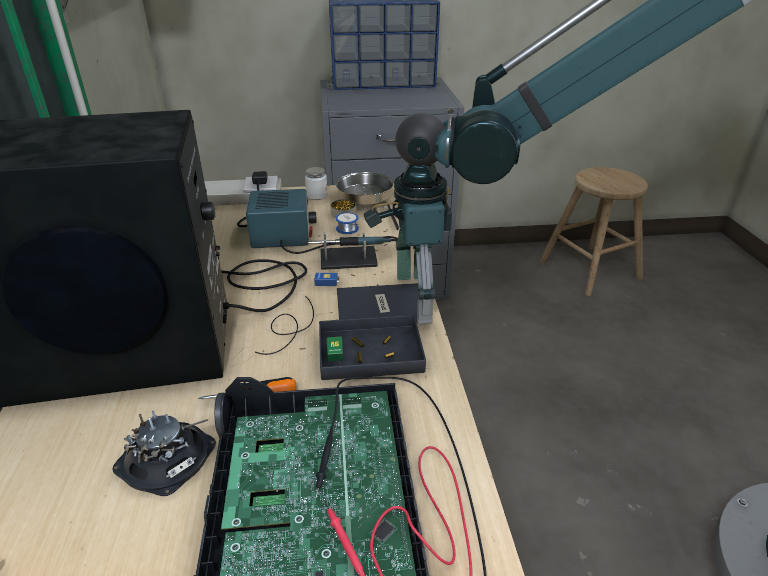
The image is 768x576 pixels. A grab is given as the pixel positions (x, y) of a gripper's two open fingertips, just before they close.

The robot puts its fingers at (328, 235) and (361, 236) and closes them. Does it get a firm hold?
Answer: No

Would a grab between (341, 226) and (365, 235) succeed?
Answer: No

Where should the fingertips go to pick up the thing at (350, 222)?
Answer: [[332, 227], [361, 226]]

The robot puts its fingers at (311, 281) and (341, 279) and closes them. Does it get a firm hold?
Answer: Yes

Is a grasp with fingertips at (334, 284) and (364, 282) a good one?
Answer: No

